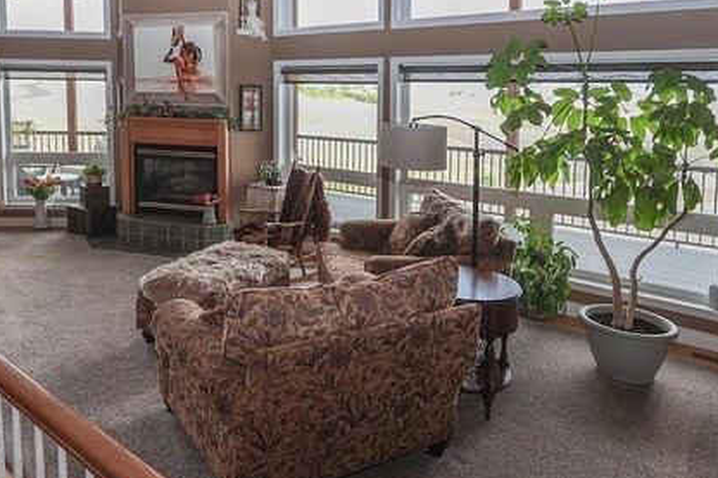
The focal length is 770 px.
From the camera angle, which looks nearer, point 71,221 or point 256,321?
point 256,321

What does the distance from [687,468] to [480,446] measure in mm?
919

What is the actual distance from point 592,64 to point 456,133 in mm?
1493

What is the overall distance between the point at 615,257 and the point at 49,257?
5261 mm

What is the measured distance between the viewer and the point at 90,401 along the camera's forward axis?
4.04m

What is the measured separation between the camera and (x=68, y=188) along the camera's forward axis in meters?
9.21

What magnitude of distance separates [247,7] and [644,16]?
12.8ft

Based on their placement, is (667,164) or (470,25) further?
(470,25)

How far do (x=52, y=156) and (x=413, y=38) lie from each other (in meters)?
4.78

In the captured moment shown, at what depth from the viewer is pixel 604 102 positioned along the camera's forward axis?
15.2ft

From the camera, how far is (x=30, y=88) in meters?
8.91

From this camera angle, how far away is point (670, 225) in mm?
4535

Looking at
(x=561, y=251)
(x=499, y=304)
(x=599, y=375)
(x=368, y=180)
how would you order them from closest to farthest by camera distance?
(x=499, y=304) < (x=599, y=375) < (x=561, y=251) < (x=368, y=180)

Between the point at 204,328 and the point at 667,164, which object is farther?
the point at 667,164

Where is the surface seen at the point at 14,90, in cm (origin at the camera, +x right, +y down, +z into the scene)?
(-412, -178, 889)

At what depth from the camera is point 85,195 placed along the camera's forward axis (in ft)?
28.2

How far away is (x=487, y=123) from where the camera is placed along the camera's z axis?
6691 millimetres

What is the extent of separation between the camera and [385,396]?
3.18 metres

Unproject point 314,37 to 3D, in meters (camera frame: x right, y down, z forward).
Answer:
(-0.44, -2.02, 7.65)

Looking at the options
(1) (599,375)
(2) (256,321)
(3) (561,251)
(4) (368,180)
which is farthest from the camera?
(4) (368,180)

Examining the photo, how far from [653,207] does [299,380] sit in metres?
2.49

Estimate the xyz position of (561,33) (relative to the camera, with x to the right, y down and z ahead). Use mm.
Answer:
(1492, -1522, 5830)

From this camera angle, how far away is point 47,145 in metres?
9.07
